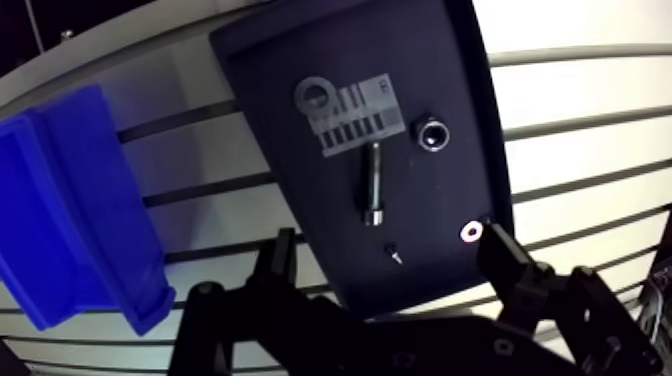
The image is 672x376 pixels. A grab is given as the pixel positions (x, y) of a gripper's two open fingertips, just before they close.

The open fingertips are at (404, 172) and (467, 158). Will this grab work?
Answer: No

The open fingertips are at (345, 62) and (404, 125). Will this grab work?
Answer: No

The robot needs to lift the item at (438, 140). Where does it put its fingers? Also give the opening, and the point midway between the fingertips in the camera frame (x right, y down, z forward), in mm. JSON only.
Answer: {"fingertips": [[401, 149], [458, 107]], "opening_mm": 42, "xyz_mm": [62, -36, 212]}

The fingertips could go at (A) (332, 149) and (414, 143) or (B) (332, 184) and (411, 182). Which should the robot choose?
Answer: B

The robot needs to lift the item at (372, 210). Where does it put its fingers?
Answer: [[345, 179], [398, 180]]

